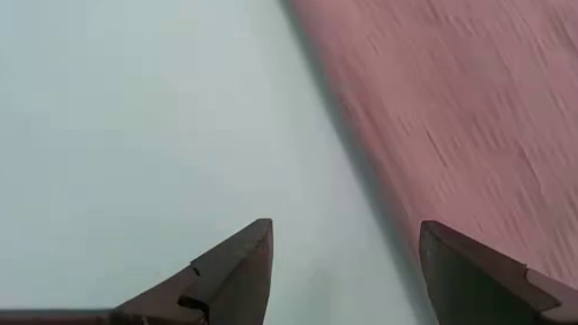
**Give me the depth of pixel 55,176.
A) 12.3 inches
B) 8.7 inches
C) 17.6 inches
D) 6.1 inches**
D

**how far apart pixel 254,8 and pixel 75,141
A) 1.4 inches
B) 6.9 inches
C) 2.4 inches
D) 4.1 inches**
D

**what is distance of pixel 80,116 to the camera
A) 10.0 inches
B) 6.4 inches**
B

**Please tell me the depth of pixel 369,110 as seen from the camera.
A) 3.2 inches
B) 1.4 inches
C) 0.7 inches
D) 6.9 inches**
D

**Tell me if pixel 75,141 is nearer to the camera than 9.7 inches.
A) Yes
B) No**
A

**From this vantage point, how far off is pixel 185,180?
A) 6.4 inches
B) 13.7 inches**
A

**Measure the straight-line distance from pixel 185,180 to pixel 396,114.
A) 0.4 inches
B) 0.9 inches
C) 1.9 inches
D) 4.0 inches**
D

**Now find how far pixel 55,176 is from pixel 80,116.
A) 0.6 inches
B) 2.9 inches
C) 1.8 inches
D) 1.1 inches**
D

